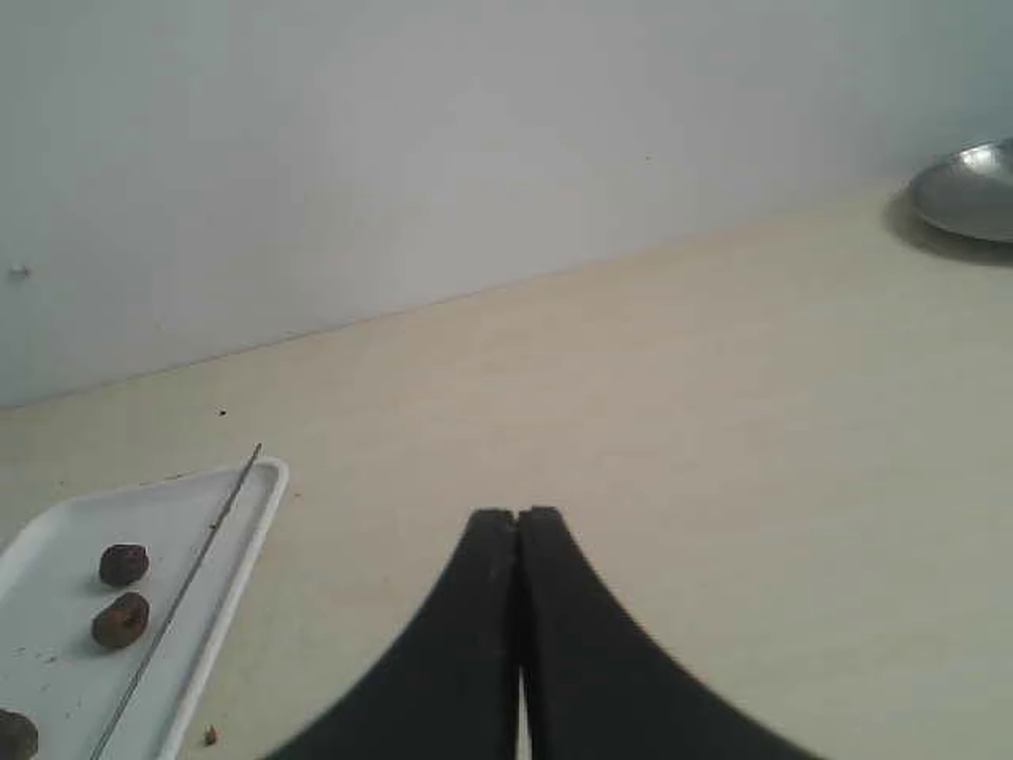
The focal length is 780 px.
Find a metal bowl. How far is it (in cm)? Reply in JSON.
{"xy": [967, 193], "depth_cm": 58.4}
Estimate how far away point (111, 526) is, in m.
0.510
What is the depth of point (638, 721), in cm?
6.5
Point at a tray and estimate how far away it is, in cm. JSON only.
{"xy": [238, 556], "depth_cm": 45.0}
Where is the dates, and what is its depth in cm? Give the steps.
Position in the image: (124, 566)
Edge pixels: (98, 566), (147, 566)
Size in the image = 147 − 98 = 49 px
Real size ≈ 2.7 cm
Depth = focal length × real size / size in the image = 780 × 2.7 / 49 = 43.0 cm
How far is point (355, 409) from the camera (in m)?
0.565
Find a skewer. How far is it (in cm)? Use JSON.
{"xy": [190, 578], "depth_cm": 44.4}
